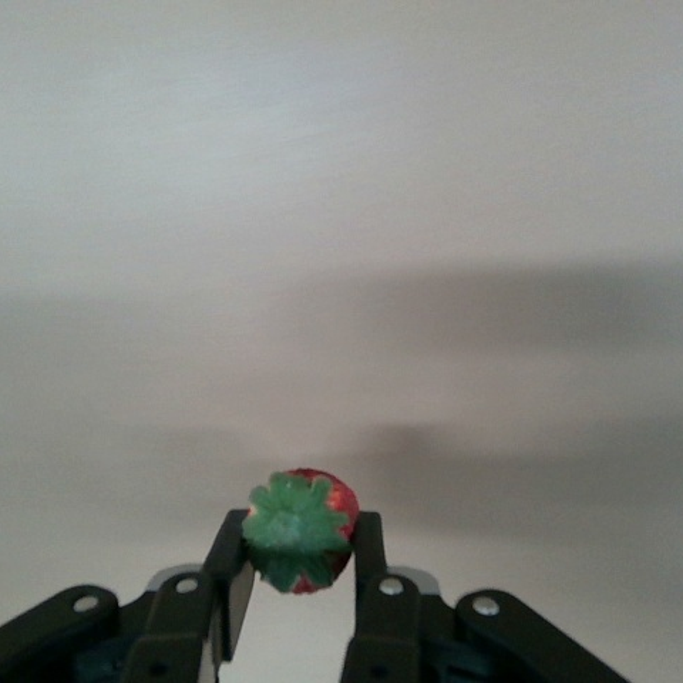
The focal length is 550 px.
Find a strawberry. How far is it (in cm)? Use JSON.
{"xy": [299, 525], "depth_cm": 13.6}
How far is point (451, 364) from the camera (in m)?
0.206
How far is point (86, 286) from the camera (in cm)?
21.5
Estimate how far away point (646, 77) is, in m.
0.177
